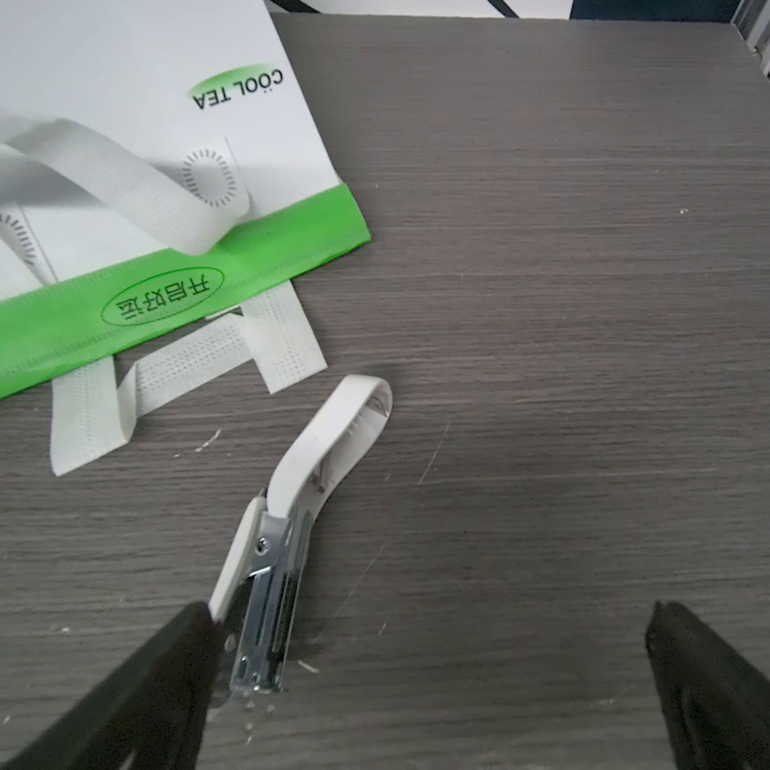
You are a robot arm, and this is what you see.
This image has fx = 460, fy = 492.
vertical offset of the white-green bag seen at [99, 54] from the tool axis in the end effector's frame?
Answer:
4 inches up
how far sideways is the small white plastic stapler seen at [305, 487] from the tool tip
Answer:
2 inches to the left
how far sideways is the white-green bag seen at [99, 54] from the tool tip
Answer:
6 inches to the left
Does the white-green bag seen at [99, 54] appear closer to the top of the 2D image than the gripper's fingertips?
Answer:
yes
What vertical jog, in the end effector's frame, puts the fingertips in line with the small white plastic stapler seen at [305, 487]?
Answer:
1 inch down
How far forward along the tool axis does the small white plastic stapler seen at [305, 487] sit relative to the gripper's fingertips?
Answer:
3 inches
